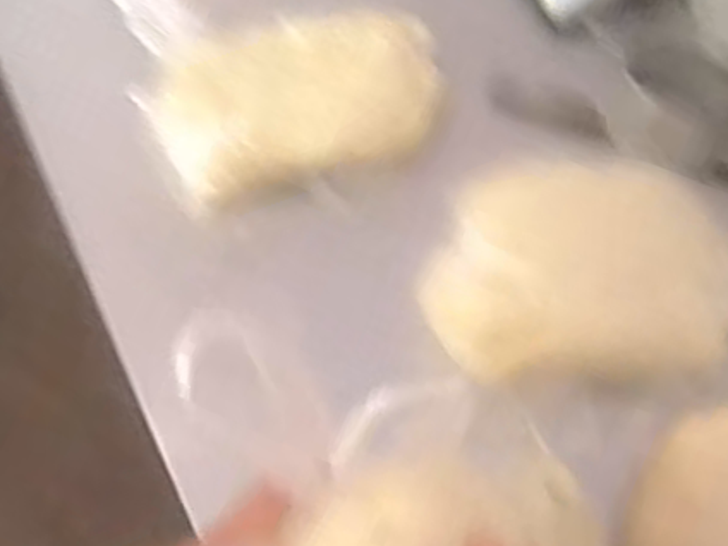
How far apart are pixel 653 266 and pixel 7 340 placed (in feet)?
3.986

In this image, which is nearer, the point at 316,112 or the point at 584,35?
the point at 316,112

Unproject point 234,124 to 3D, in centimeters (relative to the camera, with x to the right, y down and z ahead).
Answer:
(-10.5, -12.1, 83.7)

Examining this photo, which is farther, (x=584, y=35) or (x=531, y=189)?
(x=584, y=35)

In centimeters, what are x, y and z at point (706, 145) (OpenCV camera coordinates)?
(28.4, -10.6, 84.2)

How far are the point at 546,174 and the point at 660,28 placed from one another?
0.225m

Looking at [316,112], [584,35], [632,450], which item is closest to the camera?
[632,450]

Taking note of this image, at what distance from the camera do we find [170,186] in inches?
32.85

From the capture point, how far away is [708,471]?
0.737 meters

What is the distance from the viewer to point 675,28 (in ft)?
3.048

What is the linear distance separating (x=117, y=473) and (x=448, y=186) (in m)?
1.022

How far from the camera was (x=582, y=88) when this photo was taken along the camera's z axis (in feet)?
2.975

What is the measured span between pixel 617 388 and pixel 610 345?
3.3 cm

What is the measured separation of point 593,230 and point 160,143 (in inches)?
13.97

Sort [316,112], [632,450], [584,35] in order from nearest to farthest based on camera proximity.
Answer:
[632,450] → [316,112] → [584,35]

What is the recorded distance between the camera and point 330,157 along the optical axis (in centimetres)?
83.4

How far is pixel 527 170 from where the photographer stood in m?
0.817

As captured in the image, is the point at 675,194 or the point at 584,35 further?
the point at 584,35

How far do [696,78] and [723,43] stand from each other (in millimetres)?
36

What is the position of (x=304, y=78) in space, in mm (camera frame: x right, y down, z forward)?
(-50, -164, 867)

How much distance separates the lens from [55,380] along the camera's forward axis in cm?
167.8

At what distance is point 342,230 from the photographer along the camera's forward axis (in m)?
0.812

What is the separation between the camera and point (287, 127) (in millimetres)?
839
